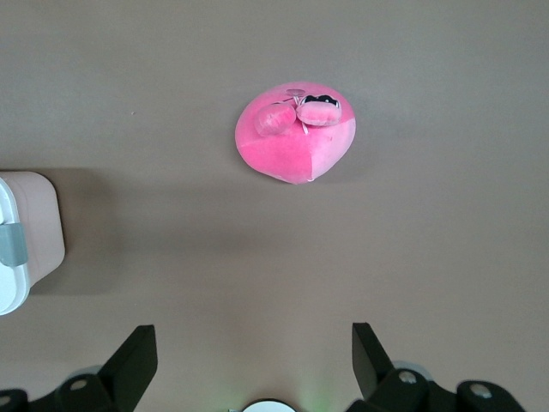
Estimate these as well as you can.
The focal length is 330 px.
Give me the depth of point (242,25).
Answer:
Approximately 0.552m.
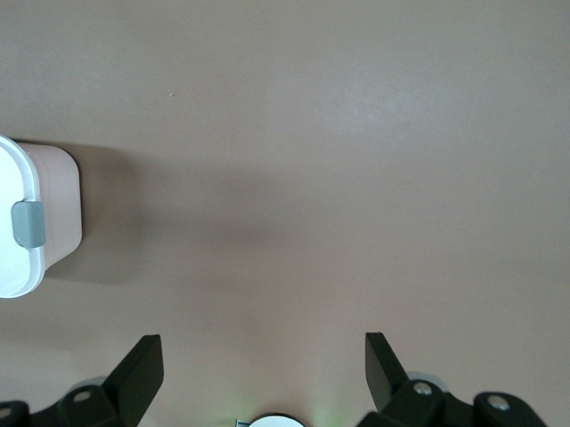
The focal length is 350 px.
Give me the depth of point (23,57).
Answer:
Approximately 0.560m.
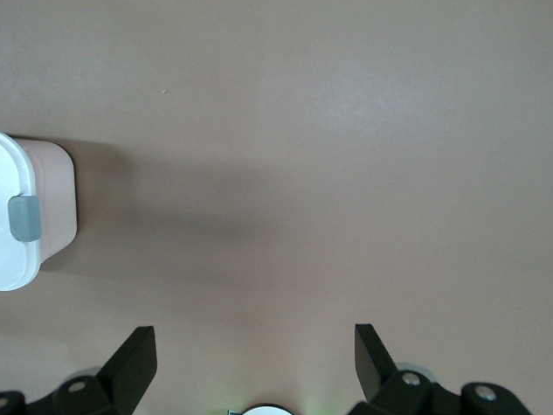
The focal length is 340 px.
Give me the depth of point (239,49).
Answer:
Approximately 0.538m.
